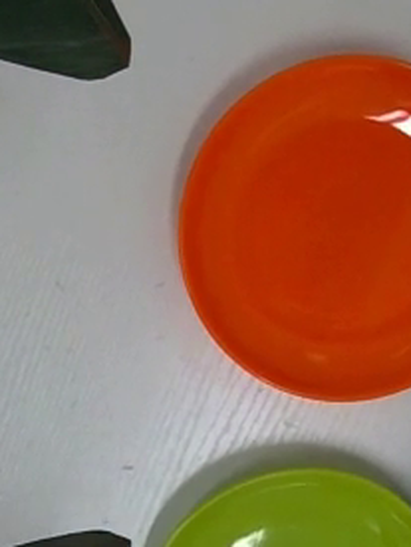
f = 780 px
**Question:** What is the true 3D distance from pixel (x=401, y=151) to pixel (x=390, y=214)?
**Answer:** 0.028 metres

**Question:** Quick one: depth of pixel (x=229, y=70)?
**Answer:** 0.341 metres

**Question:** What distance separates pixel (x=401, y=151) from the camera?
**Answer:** 0.346 metres

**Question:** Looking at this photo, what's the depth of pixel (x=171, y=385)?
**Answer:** 0.358 metres

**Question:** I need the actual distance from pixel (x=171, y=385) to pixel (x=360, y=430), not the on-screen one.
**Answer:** 0.093 metres

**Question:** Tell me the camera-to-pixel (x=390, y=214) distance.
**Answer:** 0.350 metres

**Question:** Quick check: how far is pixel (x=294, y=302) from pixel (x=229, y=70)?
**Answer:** 0.105 metres

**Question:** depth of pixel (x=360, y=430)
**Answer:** 0.368 metres

